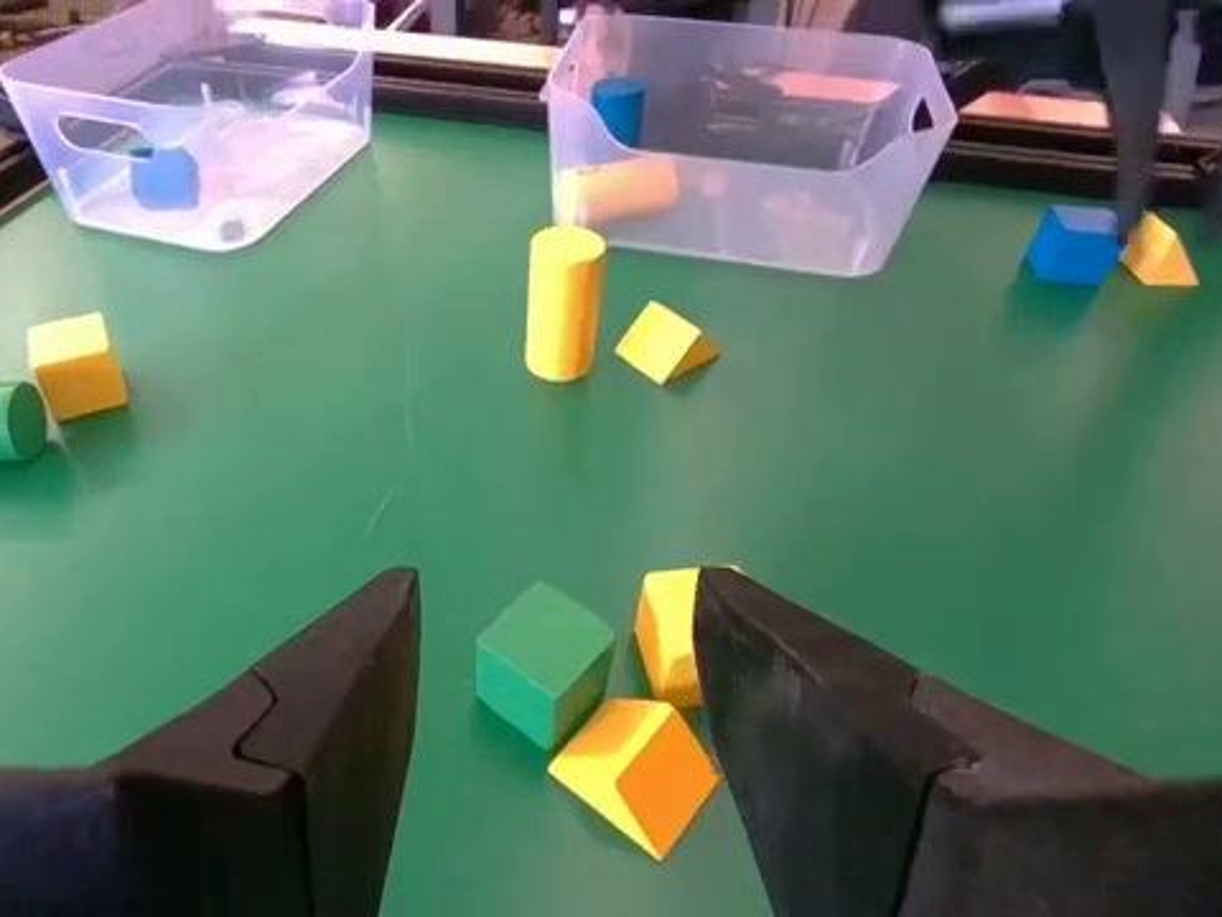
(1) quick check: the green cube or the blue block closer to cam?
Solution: The green cube.
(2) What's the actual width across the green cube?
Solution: About 39 millimeters.
